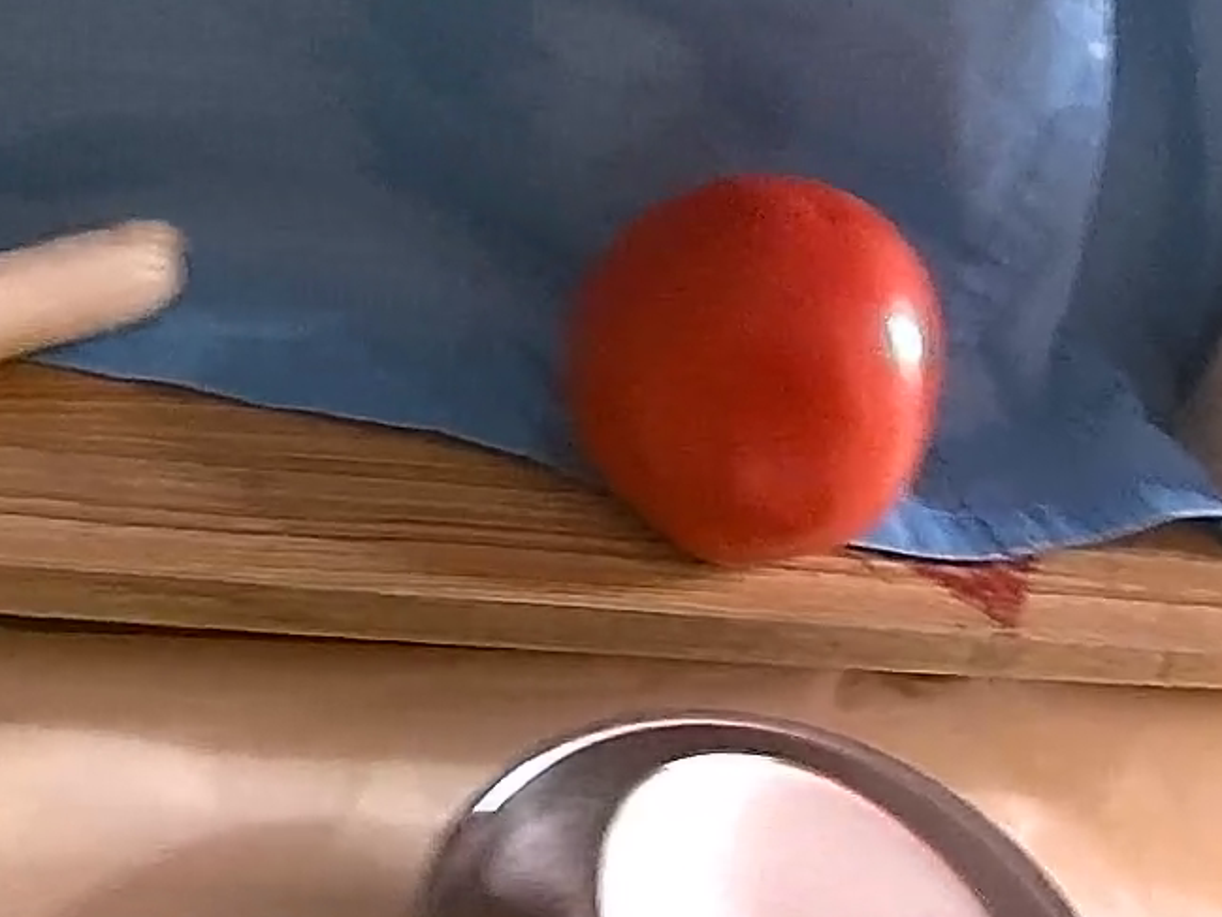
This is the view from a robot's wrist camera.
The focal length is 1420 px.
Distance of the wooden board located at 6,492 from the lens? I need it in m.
0.24
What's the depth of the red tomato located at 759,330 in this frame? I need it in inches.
9
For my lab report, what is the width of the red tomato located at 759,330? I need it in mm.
70
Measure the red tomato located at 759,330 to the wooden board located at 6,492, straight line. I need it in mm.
134
